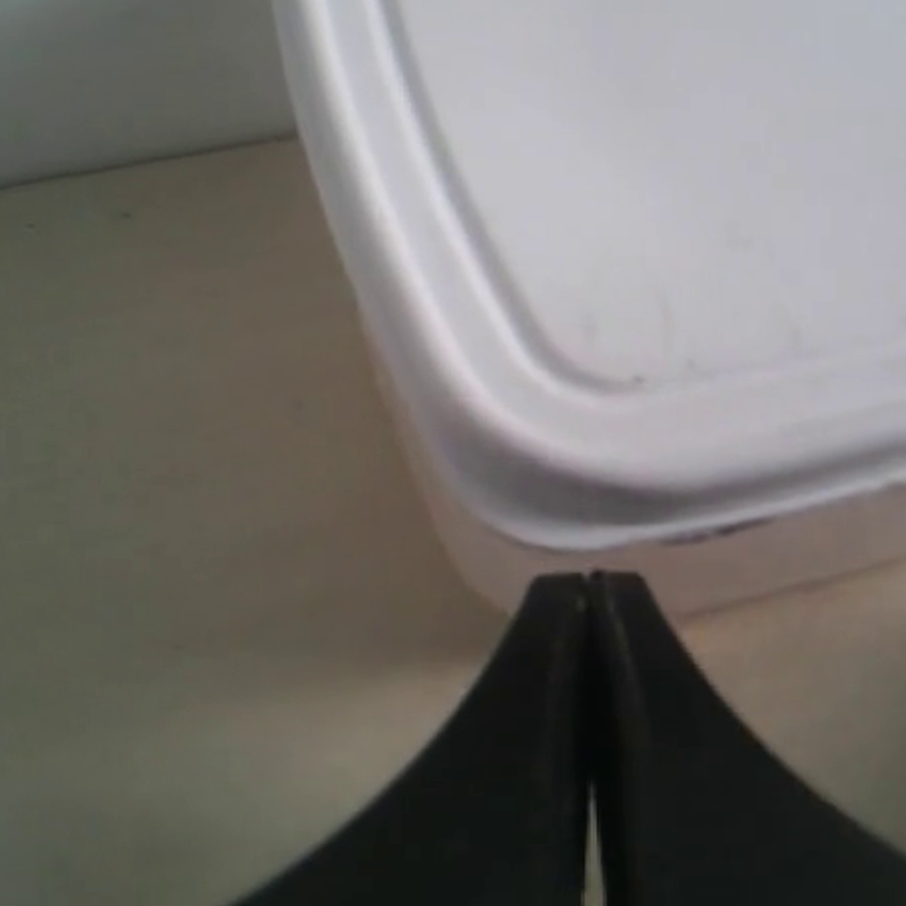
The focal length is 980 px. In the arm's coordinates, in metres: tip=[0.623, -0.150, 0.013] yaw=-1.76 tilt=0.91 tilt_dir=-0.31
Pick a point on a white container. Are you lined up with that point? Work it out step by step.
White container: at (781, 250)
Spot straight below the gripper: (547, 720)
Error right in the image: about 0.021 m
Error up in the image: about 0.046 m
Image right, in the arm's axes = (cos(yaw), sin(yaw)) = (cos(-1.76), sin(-1.76)) = (-0.188, -0.982)
Image up, in the arm's axes = (-sin(yaw), cos(yaw)) = (0.982, -0.188)
Move = error right * image right + error up * image up = 0.021 * (-0.188, -0.982) + 0.046 * (0.982, -0.188) = (0.041, -0.029) m
Goal = tip + move = (0.623, -0.150) + (0.041, -0.029) = (0.664, -0.179) m
Length of the move = sqrt(0.041^2 + (-0.029)^2) = 0.050 m
Lined up (within 0.02 m)? 0.050 >= 0.02, so no
